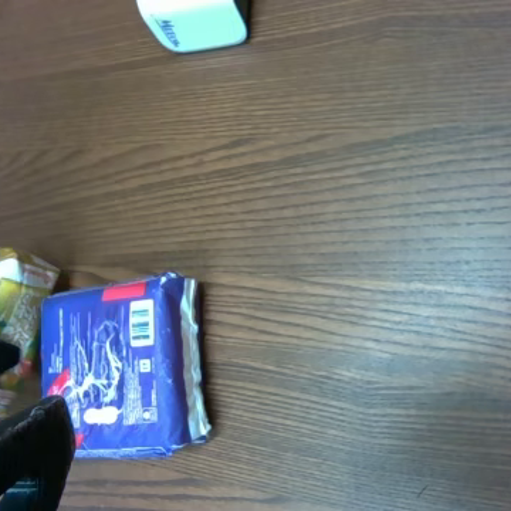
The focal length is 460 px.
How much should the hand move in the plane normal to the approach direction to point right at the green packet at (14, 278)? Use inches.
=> left by 9.2in / down by 4.2in
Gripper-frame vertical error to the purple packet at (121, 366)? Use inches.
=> down by 5.6in
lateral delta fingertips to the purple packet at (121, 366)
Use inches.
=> left by 4.9in
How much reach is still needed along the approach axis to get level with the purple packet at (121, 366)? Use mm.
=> around 196mm
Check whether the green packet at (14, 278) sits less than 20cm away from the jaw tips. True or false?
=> false
